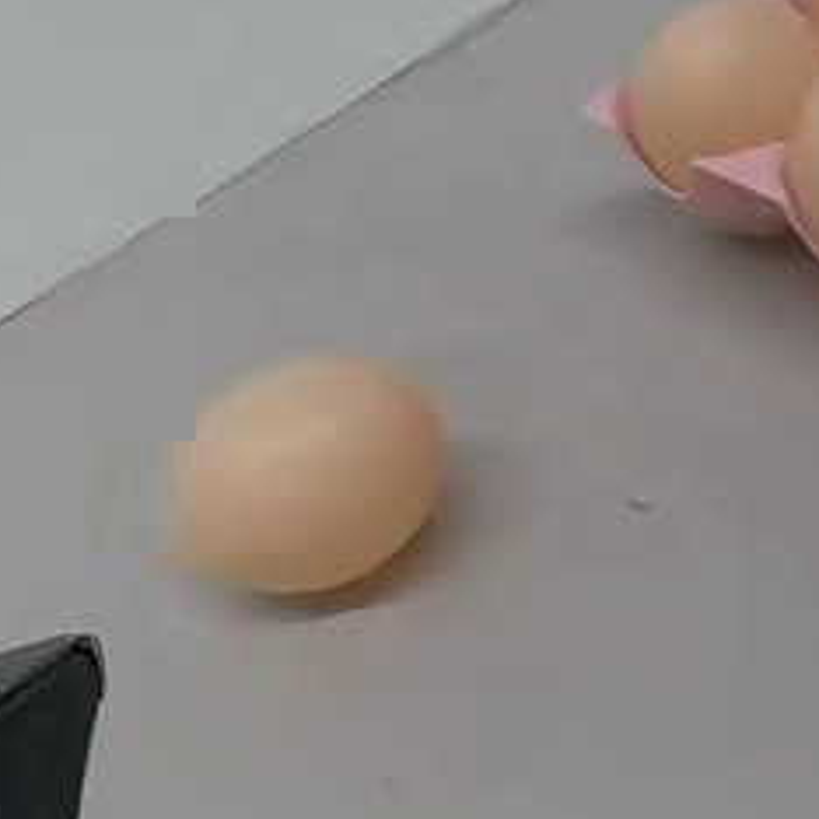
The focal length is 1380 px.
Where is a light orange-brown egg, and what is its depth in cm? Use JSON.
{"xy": [719, 85], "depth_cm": 23.9}
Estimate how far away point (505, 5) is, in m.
0.35
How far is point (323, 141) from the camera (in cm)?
33.3
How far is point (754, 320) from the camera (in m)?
0.25
